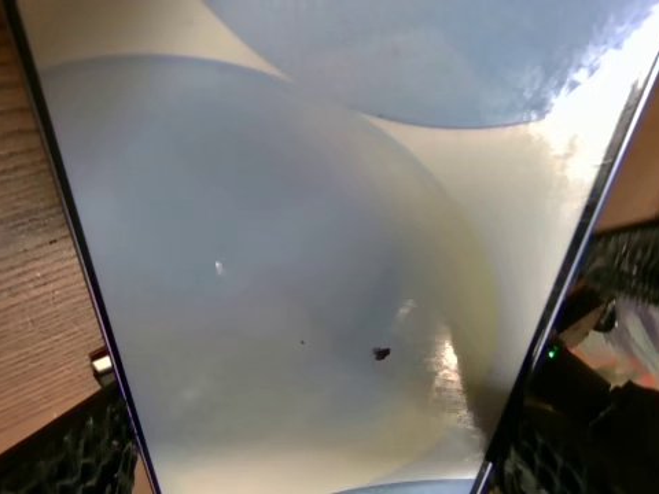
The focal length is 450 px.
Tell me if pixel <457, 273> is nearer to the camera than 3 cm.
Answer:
no
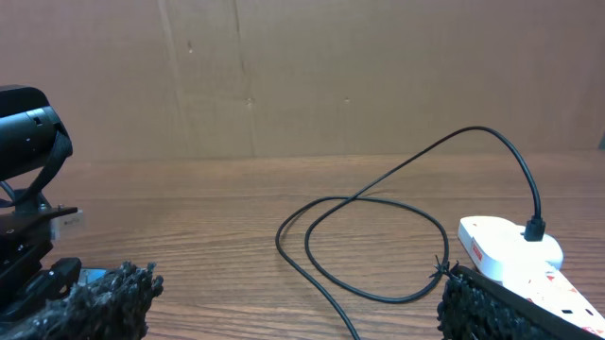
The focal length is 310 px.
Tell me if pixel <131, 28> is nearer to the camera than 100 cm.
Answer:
yes
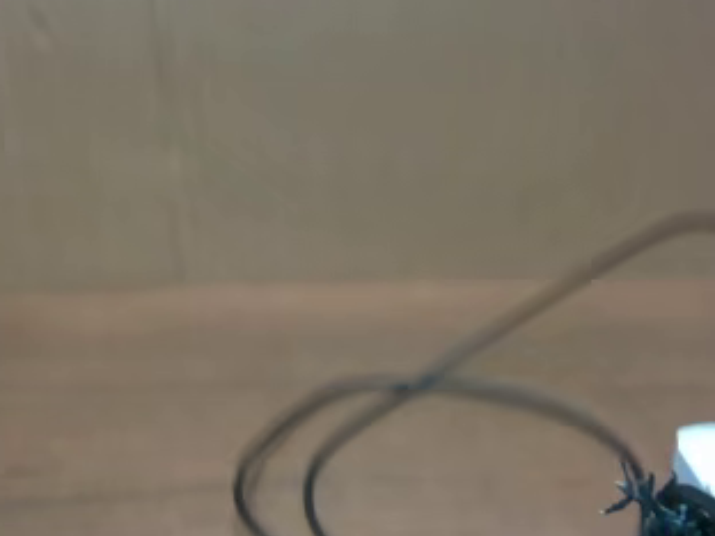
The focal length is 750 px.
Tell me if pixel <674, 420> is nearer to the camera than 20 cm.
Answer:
no
